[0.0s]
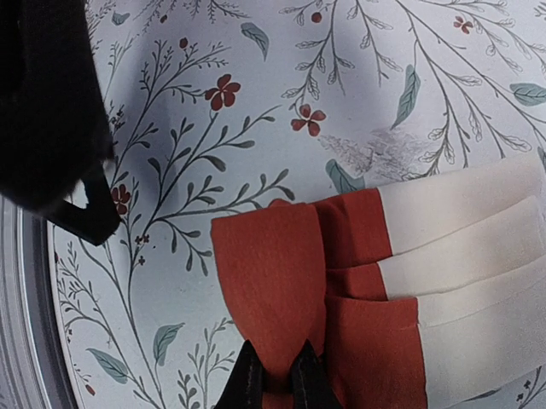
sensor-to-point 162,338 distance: 121 millimetres.
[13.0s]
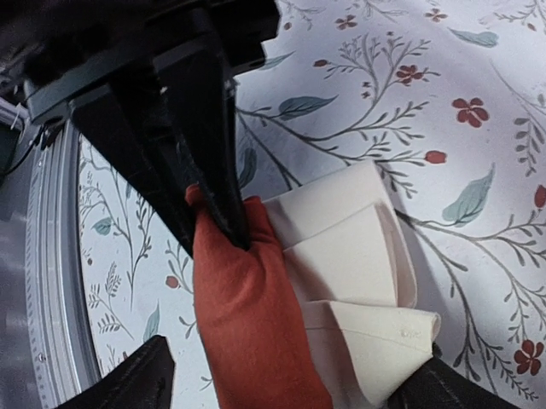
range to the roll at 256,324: 86 millimetres.
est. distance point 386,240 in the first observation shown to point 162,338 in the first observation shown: 109 millimetres.
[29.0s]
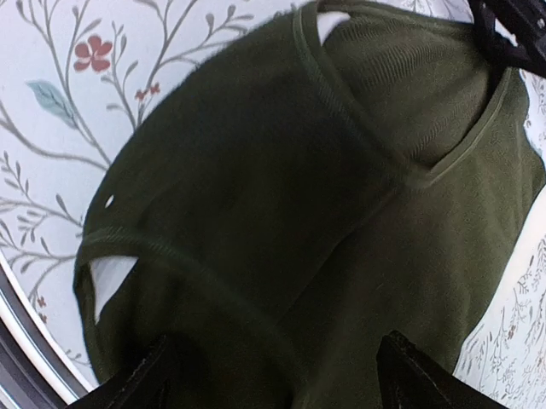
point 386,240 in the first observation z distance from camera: 99 millimetres.
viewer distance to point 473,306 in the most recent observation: 141 millimetres.
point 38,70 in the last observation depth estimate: 74 millimetres.
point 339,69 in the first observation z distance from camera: 123 millimetres.
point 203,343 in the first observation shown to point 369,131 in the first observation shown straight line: 117 millimetres.
